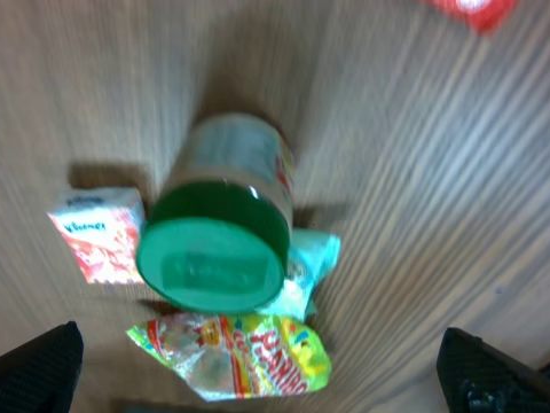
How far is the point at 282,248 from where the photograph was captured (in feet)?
0.510

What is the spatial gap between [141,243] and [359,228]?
150 mm

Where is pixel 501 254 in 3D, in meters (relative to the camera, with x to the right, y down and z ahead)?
(0.153, 0.032, 0.256)

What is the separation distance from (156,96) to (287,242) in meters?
0.107

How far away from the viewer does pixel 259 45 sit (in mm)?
174

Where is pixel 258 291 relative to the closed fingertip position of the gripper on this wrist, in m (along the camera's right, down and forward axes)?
(-0.003, 0.003, 0.071)

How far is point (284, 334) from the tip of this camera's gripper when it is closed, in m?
0.199

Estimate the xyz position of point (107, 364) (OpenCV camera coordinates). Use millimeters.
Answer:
(-209, 196, 451)

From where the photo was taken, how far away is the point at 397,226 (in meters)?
0.247

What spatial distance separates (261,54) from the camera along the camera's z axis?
177 millimetres

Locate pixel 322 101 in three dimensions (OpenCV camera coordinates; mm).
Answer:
(24, -54, 192)

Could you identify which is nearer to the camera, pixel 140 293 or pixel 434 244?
pixel 434 244

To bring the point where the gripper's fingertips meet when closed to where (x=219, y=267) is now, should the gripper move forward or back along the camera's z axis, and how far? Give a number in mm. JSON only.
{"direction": "forward", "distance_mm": 61}

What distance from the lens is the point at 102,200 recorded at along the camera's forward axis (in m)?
0.228

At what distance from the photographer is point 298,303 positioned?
244 millimetres

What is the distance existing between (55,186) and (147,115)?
0.324 ft

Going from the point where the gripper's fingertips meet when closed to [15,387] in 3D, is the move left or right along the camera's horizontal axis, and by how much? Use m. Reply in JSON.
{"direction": "left", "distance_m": 0.045}

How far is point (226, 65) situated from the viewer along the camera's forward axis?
18.3 centimetres

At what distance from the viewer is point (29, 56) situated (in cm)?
18.8

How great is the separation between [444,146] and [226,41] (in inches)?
4.96

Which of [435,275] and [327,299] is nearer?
[435,275]

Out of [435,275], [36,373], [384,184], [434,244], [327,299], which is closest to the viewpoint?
[36,373]

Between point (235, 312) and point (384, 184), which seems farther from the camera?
point (384, 184)

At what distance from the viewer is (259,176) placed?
0.163 meters

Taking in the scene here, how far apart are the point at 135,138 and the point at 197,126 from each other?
1.85 inches

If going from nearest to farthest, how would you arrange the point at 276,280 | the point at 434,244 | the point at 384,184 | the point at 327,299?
the point at 276,280
the point at 384,184
the point at 434,244
the point at 327,299

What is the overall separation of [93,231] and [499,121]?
238 millimetres
